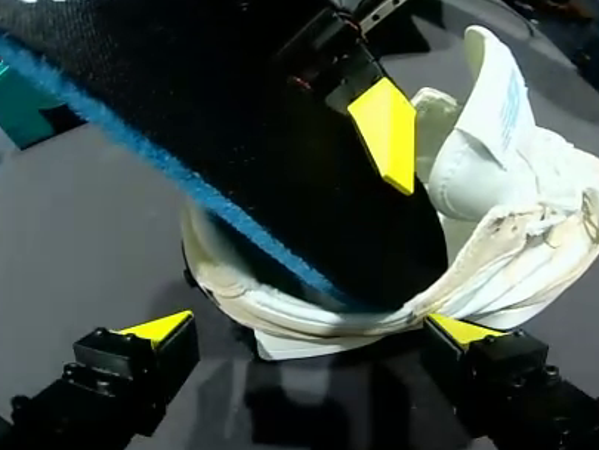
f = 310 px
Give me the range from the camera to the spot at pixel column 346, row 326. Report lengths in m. About 0.117 m from the camera.
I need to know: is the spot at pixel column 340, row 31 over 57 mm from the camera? Yes
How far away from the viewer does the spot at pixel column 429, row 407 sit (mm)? That's 152 mm.
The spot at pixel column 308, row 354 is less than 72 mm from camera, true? No
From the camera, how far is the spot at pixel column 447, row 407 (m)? I'd estimate 0.150 m.
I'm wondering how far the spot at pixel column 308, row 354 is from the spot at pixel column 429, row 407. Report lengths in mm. roughly 81 mm
